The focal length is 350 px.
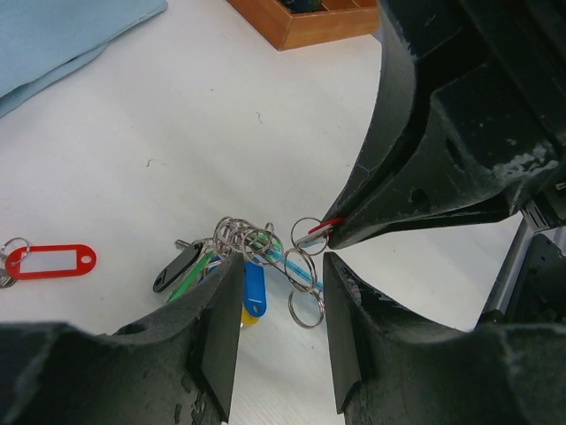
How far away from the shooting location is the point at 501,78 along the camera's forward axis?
0.196 feet

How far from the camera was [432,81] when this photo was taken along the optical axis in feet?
0.245

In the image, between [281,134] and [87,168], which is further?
[281,134]

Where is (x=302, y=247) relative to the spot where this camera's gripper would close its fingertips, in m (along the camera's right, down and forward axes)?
(0.009, -0.002, 0.015)

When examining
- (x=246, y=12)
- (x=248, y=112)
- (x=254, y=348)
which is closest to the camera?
(x=254, y=348)

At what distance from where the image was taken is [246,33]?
0.459 m

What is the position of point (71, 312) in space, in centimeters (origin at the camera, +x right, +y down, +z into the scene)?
(-13.3, 6.1, 20.9)

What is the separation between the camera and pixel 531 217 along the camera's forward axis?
118 millimetres

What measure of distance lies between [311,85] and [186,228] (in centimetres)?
27.8

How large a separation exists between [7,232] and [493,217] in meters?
0.275

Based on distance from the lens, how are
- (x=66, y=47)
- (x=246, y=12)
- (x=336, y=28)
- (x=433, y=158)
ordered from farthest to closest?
(x=336, y=28)
(x=246, y=12)
(x=66, y=47)
(x=433, y=158)

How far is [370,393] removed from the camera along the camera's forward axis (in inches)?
2.60

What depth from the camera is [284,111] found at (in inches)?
15.72

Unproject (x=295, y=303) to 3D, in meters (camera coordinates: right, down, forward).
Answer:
(0.006, 0.072, 0.273)

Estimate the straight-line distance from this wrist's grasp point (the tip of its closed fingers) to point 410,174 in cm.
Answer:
6.9

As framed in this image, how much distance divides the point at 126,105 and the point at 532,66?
0.326 m

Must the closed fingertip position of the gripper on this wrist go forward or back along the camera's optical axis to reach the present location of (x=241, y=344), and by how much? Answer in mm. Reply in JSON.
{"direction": "forward", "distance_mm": 90}

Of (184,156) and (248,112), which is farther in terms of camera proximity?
(248,112)

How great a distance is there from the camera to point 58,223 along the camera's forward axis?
0.234m

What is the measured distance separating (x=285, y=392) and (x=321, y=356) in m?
0.039

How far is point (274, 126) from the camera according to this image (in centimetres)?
37.8

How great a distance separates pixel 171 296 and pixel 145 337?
7.26 inches

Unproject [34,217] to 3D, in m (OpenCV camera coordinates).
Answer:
(-0.172, 0.004, 0.230)

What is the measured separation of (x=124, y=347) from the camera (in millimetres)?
41

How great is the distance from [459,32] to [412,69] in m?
0.010

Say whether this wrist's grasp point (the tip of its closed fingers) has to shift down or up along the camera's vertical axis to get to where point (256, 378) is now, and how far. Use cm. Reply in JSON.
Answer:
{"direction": "down", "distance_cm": 9.3}

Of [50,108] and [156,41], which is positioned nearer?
[50,108]
